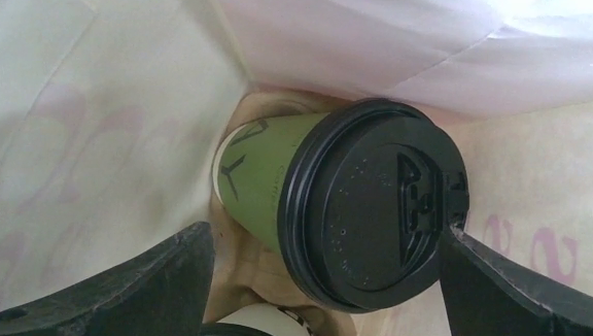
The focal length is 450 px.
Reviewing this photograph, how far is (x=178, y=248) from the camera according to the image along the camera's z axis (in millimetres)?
122

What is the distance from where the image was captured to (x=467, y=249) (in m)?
0.12

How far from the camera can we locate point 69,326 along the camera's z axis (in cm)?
7.2

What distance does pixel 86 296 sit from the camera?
8.9 cm

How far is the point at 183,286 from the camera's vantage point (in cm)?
12.3

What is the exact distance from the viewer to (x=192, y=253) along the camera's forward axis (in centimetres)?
13.1
